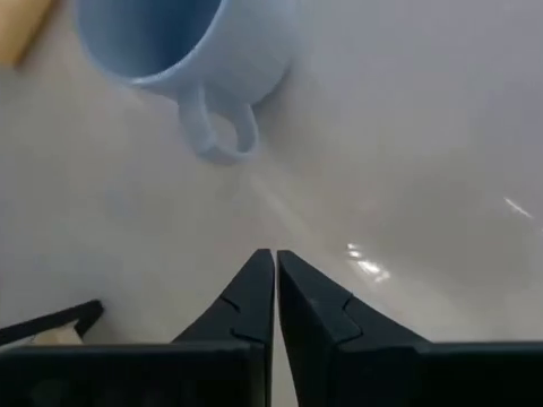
1. Quick one: depth of the spot at (163, 191) (cm)? Tell me briefly.
Close to 26.3 cm.
2. How far away does the spot at (489, 201) sit from the point where this was shot (cm)? Tell me briefly.
The camera is 19.0 cm from the spot at (489, 201).
3. What is the distance between the camera and the spot at (485, 148) (cm)? Tell me briefly.
Around 19.0 cm.
4. Along the viewing direction, how far away is the spot at (398, 109) (cm)? Tell me briefly.
Its depth is about 20.5 cm.
5. quick q: the spot at (363, 185) farther from cam than the spot at (58, 106)? (Y/N)
N
6. Depth of the spot at (446, 321) from the viewer (cm)? Tell me briefly.
I'd estimate 19.7 cm.
7. Please determine how far apart the spot at (398, 109) and the spot at (446, 321) are. (Unit: cm) Tell me briefly.
11.6 cm or so.
